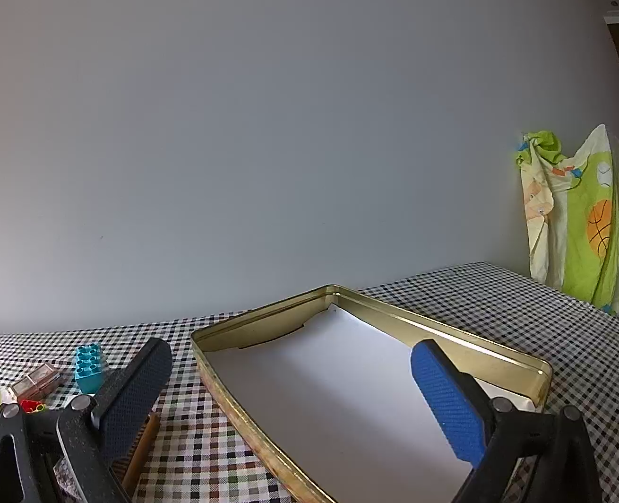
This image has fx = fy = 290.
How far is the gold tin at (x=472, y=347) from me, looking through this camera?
9.2 in.
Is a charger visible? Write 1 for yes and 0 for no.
0
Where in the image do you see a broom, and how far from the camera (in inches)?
I don't see the broom anywhere in the frame.
